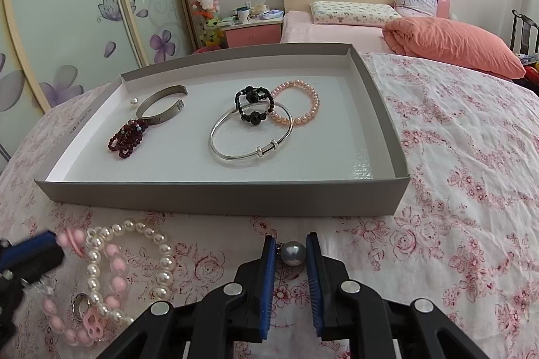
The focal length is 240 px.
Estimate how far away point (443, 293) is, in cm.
10.1
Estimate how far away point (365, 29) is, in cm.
123.9
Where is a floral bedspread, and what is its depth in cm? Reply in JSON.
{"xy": [494, 232], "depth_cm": 11.7}
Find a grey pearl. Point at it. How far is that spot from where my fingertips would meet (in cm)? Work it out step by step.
Where the fingertips would meet: pixel (293, 248), depth ≈ 12.9 cm
Grey pearl: pixel (292, 252), depth ≈ 11.5 cm
Forward = object depth - fingertip depth = 11.5 - 12.9 = -1.4 cm
Right of the fingertips ≈ -0.1 cm
Down from the fingertips ≈ -0.2 cm
Distance = √(forward² + right² + down²) = √((-1.4)² + (-0.1)² + (-0.2)²) = 1.4 cm
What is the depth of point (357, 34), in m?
1.181
